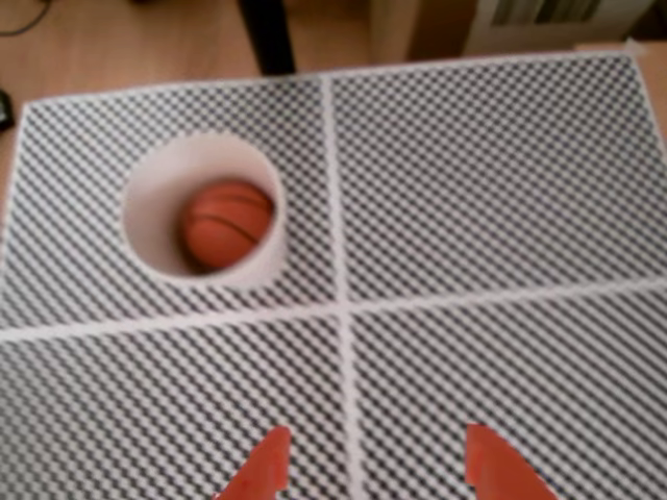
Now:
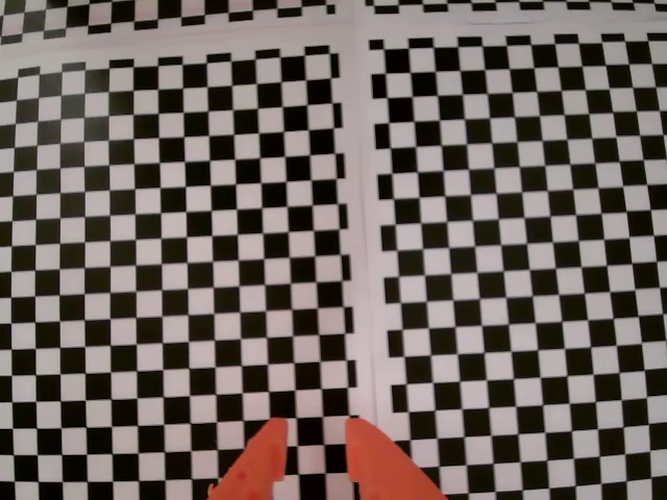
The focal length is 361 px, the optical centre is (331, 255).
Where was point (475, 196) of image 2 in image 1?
[380, 362]
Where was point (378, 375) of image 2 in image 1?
[348, 427]
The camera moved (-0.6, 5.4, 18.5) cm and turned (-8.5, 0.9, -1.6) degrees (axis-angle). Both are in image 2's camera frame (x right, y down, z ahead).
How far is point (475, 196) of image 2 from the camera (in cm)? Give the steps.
Match in image 1: (380, 362)
Lens distortion: small
Corrected for the turn = (380, 362) rotated by (8.5, -0.9, 1.6) degrees = (371, 307)
Parallax in y = 307 − 196 = 111 px
Pixels from centre = 307 − 255 = 52 px
Depth = (focal length × move down − pixels from centre × move ahead) ÷ parallax = (361 × 5.4 − 52 × 18.5) ÷ 111 = (1949.4 − 962) ÷ 111 = 987.4 ÷ 111 = 8.9 cm
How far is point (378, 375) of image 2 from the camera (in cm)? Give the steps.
Match in image 1: (348, 427)
Lens distortion: small
Corrected for the turn = (348, 427) rotated by (8.5, -0.9, 1.6) degrees = (338, 365)
Parallax in x = 338 − 378 = -40 px
Pixels from centre = 338 − 331 = 7 px
Depth = (focal length × move right − pixels from centre × move ahead) ÷ parallax = (361 × (-0.6) − 7 × 18.5) ÷ (-40) = (-216.6 − 129.5) ÷ (-40) = -346.1 ÷ (-40) = 8.7 cm
